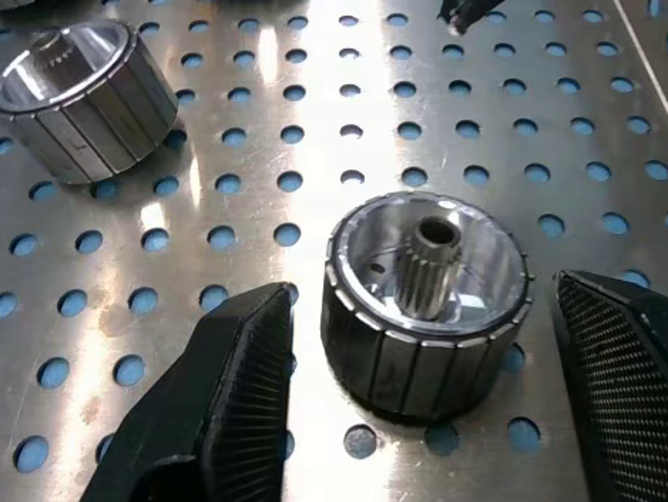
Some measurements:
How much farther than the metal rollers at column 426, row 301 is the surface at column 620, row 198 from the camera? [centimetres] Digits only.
3.4
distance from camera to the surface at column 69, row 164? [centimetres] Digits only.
13.6
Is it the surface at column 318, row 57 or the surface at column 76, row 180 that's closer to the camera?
surface at column 76, row 180
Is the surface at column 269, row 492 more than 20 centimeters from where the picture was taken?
no
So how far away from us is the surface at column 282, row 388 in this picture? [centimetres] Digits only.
10.2
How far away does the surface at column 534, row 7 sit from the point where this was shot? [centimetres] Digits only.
17.1
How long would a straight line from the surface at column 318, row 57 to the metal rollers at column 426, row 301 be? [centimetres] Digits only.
9.8
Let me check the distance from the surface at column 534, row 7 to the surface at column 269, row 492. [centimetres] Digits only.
15.8
